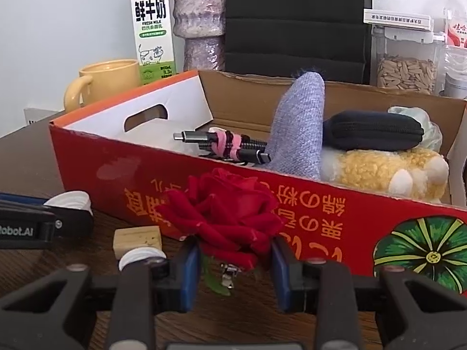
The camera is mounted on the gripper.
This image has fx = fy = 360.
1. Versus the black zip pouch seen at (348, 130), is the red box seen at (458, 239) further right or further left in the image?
Right.
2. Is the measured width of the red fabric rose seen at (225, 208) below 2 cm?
No.
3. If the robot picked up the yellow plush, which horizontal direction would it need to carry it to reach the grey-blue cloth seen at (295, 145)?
Left.
